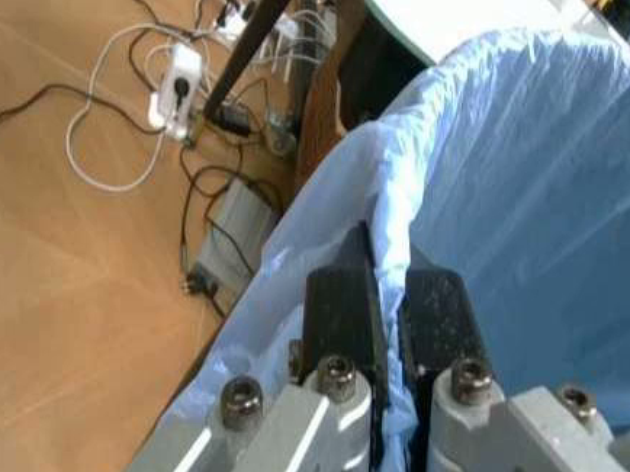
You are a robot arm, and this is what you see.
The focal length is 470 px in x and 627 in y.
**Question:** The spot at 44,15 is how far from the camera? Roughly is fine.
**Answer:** ~119 cm

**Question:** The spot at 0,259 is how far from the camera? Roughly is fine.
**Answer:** ~86 cm

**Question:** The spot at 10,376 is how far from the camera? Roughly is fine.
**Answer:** ~78 cm

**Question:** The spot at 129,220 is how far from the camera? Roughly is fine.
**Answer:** ~105 cm

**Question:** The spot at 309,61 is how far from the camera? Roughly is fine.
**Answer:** ~155 cm

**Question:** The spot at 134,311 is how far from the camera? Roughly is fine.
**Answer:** ~95 cm

